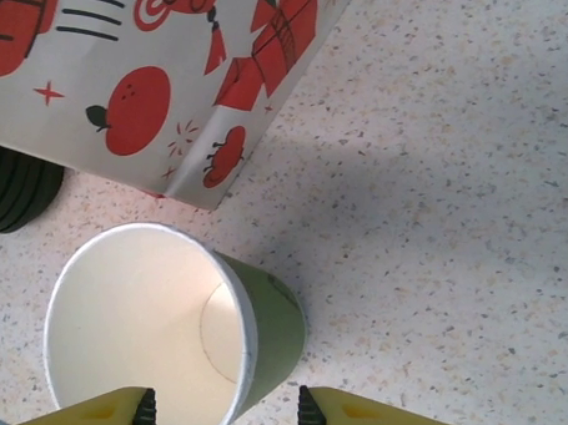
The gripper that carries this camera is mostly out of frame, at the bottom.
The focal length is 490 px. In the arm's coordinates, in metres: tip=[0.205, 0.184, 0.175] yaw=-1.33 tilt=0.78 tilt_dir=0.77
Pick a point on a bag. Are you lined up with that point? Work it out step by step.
Bag: pixel (68, 39)
Spot straight below the gripper: (377, 355)
Gap right in the picture ~ -0.059 m
Gap up in the picture ~ 0.103 m
Picture right, in the arm's axes = (cos(yaw), sin(yaw)) = (cos(-1.33), sin(-1.33)) = (0.238, -0.971)
Picture up, in the arm's axes = (-sin(yaw), cos(yaw)) = (0.971, 0.238)
Move = gap right * picture right + gap up * picture up = -0.059 * (0.238, -0.971) + 0.103 * (0.971, 0.238) = (0.086, 0.082) m
Goal = tip + move = (0.205, 0.184) + (0.086, 0.082) = (0.291, 0.266) m
Length of the move = sqrt(0.086**2 + 0.082**2) = 0.119 m
Lined up (within 0.02 m)? 0.119 >= 0.02, so no
